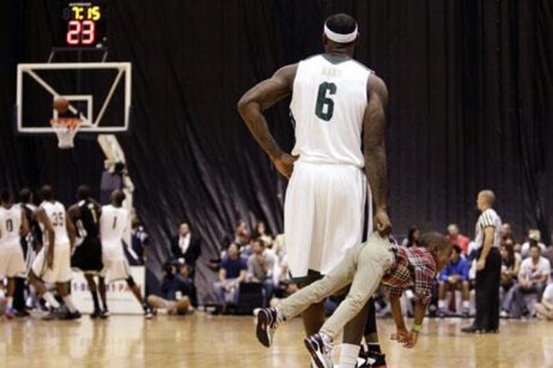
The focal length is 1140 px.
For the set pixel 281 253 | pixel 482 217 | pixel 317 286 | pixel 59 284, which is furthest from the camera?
pixel 281 253

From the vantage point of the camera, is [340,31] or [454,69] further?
[454,69]

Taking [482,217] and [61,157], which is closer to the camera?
[482,217]

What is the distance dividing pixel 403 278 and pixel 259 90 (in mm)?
1440

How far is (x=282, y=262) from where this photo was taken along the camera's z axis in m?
20.8

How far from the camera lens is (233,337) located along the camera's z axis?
43.9 feet

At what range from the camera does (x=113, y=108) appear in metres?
23.8

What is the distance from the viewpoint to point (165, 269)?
20.6 m

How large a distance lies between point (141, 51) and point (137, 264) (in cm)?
598

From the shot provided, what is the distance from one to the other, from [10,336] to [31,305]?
6.96 metres

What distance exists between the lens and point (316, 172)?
263 inches

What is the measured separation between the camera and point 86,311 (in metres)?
19.0

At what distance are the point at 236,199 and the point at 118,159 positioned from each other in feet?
10.7

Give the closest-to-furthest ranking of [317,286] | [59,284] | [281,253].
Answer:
[317,286]
[59,284]
[281,253]

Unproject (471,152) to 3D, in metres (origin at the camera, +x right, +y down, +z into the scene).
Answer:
(3.81, -0.61, 22.31)

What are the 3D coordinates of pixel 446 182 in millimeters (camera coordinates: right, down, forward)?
(3347, -27, 22406)

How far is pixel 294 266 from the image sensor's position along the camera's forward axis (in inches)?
266

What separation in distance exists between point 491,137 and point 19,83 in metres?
9.05

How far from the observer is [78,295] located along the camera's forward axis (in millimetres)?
19016

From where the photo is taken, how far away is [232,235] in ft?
76.2

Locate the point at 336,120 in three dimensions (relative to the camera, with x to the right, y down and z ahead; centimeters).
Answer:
(35, -37, 667)

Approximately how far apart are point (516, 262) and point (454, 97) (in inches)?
160
